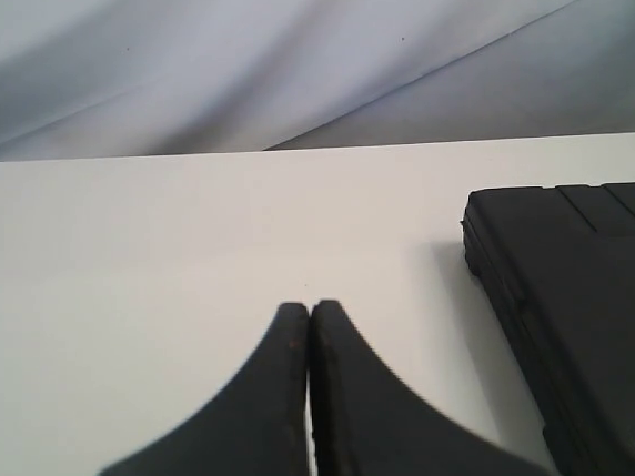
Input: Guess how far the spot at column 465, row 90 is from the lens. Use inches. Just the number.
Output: 36.4
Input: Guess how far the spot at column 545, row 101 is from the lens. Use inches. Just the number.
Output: 37.2
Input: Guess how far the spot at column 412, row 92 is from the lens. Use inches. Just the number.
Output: 36.3
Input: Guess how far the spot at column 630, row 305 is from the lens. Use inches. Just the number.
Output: 13.0
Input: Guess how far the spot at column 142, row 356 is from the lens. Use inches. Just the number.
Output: 15.5
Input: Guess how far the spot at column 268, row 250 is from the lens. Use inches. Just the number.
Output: 19.6
